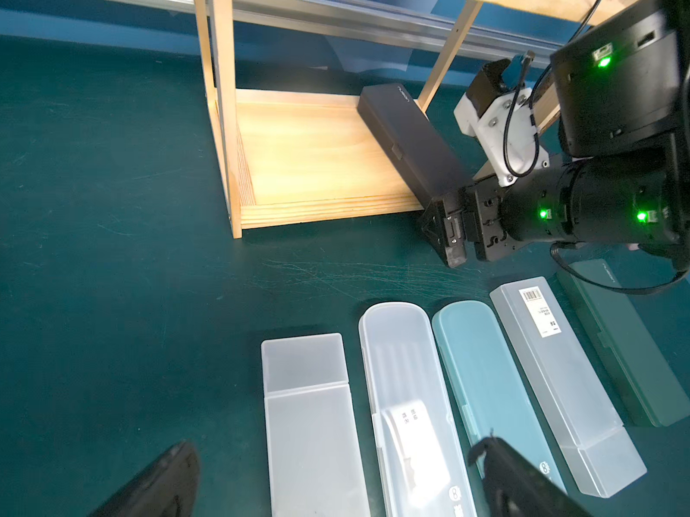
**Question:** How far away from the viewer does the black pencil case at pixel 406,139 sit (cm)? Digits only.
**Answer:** 35.8

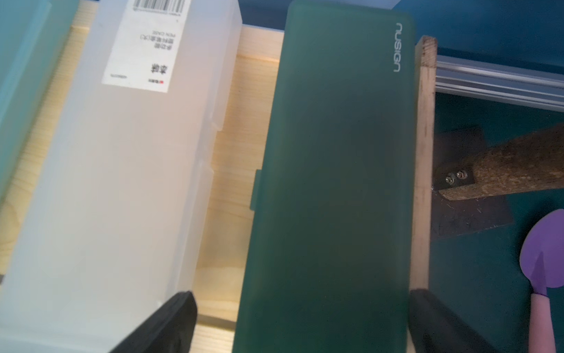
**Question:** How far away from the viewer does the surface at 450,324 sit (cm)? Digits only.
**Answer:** 6.9

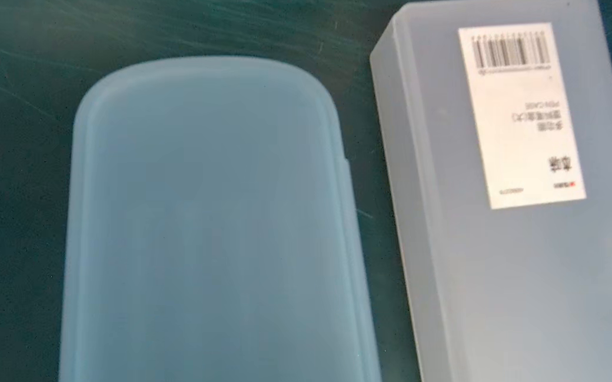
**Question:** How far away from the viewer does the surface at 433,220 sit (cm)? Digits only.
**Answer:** 12.8

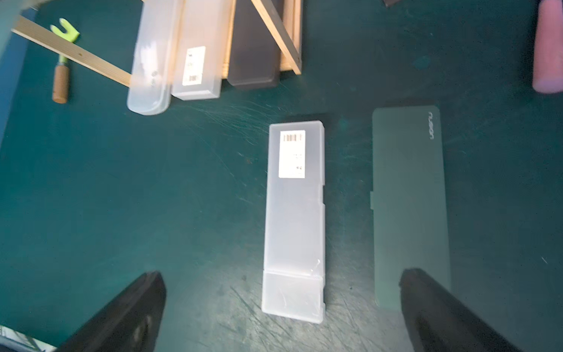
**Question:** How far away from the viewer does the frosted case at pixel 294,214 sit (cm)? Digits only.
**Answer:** 31.7

